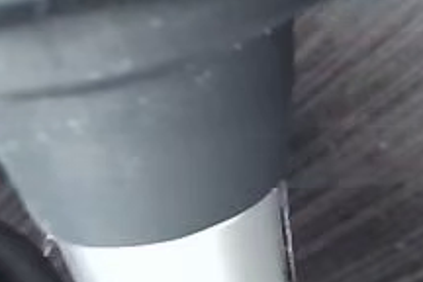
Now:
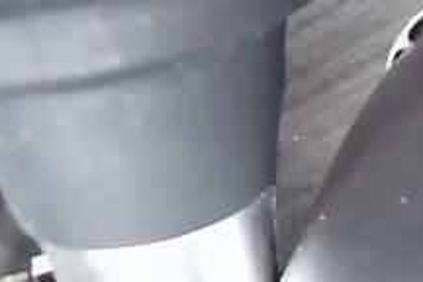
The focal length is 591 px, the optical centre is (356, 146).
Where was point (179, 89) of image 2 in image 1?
moved
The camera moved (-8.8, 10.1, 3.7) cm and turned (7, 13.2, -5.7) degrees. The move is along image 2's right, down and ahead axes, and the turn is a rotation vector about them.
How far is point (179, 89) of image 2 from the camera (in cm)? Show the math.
Match in image 1: it moved, so can't triangulate
Depth ≈ 4.2 cm
